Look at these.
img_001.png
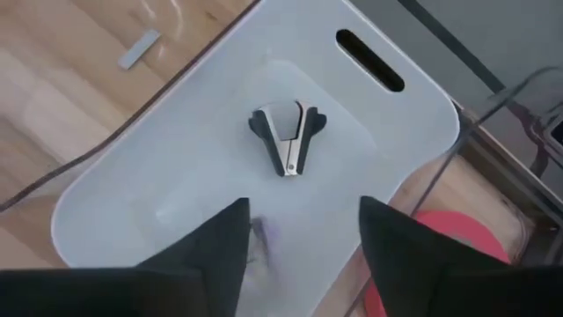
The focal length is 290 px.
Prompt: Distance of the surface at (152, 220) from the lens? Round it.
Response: 20 centimetres, roughly.

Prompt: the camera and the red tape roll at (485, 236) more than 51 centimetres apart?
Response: no

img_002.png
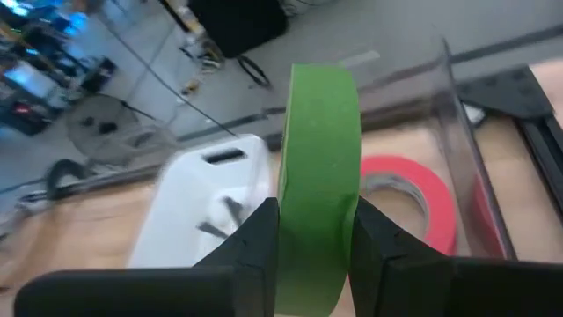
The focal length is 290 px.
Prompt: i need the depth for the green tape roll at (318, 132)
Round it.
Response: Roughly 9 centimetres from the viewpoint.

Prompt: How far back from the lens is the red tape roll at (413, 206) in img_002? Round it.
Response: Close to 25 centimetres.

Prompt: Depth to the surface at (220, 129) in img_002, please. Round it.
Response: About 205 centimetres from the camera.

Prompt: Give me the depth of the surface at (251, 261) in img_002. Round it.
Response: Somewhere near 6 centimetres.

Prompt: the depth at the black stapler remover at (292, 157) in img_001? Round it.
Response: Close to 21 centimetres.

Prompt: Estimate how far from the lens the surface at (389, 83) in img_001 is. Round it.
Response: That's 20 centimetres.

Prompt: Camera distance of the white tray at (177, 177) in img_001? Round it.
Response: Roughly 21 centimetres.

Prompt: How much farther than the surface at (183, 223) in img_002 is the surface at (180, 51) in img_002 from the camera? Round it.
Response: Approximately 294 centimetres.

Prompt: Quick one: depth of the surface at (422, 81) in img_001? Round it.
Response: Estimated at 18 centimetres.

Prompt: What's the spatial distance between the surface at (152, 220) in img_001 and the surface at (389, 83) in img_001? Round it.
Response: roughly 19 centimetres

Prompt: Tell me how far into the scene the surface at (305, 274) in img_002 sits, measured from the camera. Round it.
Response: Around 9 centimetres.

